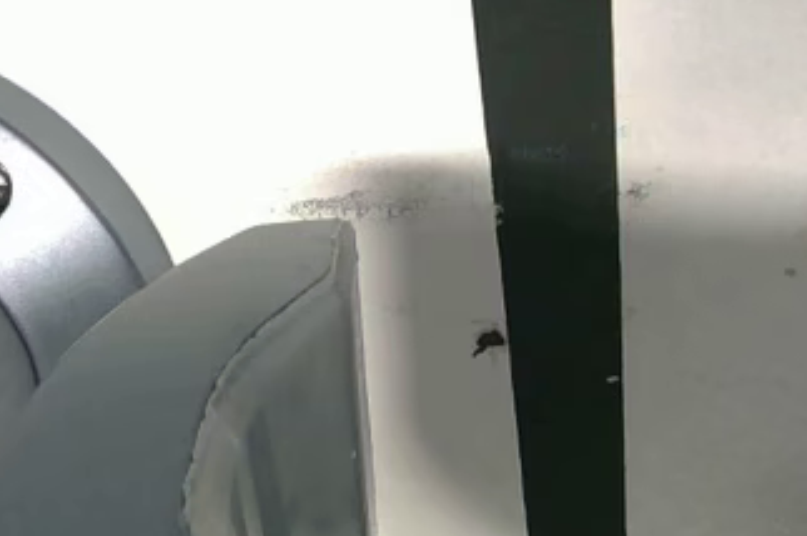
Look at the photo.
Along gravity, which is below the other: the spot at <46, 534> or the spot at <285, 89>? The spot at <285, 89>
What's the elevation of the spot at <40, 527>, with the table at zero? 10 centimeters
